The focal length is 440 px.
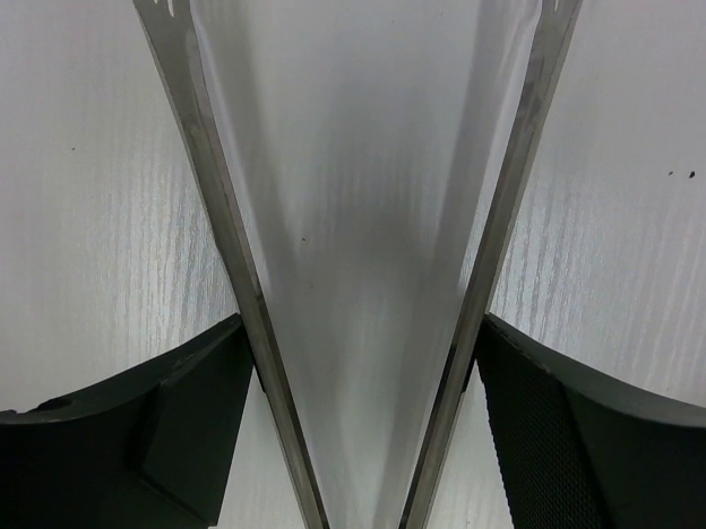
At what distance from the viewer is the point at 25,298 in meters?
0.15

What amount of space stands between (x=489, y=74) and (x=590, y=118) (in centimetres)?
3.5

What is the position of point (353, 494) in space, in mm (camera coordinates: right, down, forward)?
(0, 86, 164)

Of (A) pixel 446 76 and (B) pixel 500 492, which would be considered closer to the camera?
(A) pixel 446 76

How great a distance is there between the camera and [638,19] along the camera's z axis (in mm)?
133

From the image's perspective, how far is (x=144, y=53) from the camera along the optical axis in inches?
5.42

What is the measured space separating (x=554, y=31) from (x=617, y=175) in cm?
5.0

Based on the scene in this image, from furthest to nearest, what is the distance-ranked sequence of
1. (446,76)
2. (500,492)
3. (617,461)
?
(500,492) > (446,76) > (617,461)

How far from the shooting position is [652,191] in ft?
0.47

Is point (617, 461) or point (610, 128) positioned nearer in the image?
point (617, 461)

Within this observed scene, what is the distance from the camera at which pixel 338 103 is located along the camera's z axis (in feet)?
0.46

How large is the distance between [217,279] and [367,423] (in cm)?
7.3

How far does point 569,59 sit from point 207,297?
5.52 inches

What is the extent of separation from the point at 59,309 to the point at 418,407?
0.428 feet

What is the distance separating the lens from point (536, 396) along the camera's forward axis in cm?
9.4

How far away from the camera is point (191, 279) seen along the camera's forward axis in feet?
0.49

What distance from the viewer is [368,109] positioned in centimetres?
14.0

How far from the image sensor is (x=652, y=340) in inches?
5.97

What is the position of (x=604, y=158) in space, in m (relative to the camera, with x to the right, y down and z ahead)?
(0.081, -0.034, 0.141)

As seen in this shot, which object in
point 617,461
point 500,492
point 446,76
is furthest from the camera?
point 500,492

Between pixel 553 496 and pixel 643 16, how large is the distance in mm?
140

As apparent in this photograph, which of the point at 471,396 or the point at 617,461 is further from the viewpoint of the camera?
the point at 471,396

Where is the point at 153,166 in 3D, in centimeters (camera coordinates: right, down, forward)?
(-6.5, -3.2, 14.4)
